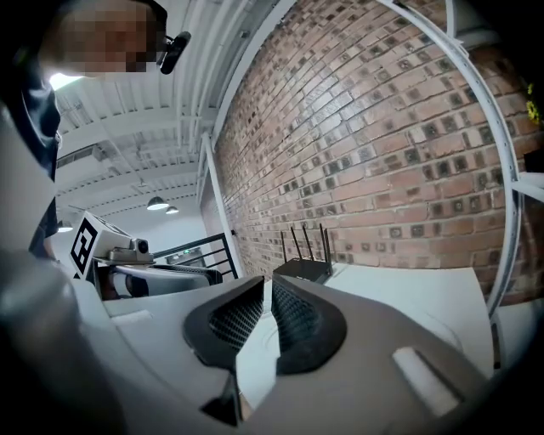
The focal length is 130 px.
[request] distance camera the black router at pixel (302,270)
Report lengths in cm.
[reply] Close to 54.1 cm.
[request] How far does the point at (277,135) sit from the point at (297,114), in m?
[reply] My estimate is 0.185 m.
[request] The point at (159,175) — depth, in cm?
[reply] The depth is 244.9 cm.
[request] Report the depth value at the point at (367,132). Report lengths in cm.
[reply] Roughly 34.8 cm.
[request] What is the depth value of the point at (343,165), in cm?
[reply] It's roughly 46.3 cm from the lens.
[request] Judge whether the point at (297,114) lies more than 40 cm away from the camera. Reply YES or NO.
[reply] YES
